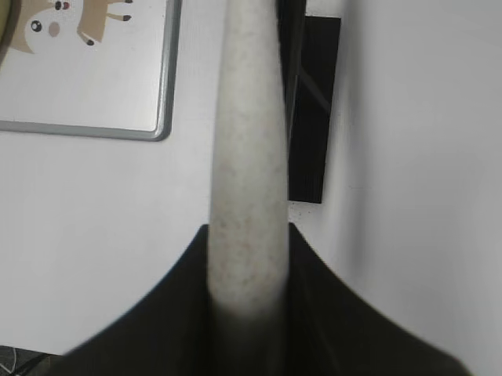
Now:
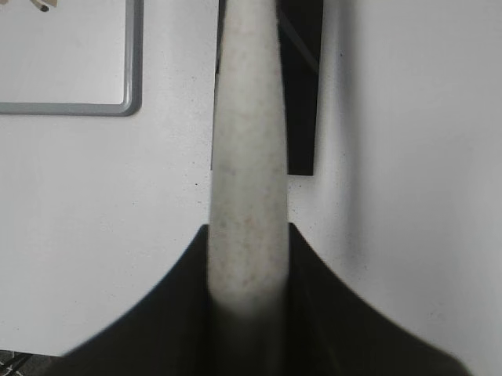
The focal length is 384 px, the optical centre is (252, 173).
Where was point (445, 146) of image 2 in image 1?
[442, 184]
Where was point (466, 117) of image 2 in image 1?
[461, 158]
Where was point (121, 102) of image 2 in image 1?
[152, 129]
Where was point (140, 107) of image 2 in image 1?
[169, 134]
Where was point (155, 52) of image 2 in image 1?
[185, 86]
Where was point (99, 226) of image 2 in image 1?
[124, 239]
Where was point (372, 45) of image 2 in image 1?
[379, 91]
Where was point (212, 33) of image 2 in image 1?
hidden
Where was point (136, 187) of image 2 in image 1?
[160, 205]
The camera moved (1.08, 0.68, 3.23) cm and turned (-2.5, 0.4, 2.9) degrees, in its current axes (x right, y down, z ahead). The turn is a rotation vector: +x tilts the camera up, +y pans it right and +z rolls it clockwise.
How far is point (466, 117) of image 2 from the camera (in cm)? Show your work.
Match in image 1: (461, 158)
Lens distortion: small
With the camera's turn undone = (461, 158) rotated by (2.5, -0.4, -2.9) degrees = (457, 131)
Parallax in y = 131 - 117 = 14 px
Pixels from centre = 131 - 173 = -42 px
Depth = (focal length * move down - pixels from centre * move ahead) / parallax = (384 * 0.68 - (-42) * 3.23) / 14 = (261.12 - (-135.66)) / 14 = 396.78 / 14 = 28.3 cm
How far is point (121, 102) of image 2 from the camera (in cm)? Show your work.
Match in image 1: (152, 129)
Lens distortion: small
With the camera's turn undone = (152, 129) rotated by (2.5, -0.4, -2.9) degrees = (146, 117)
Parallax in x = 146 - 121 = 25 px
Pixels from centre = 146 - 252 = -106 px
Depth = (focal length * move right - pixels from centre * move ahead) / parallax = (384 * 1.08 - (-106) * 3.23) / 25 = (414.72 - (-342.38)) / 25 = 757.1 / 25 = 30.3 cm
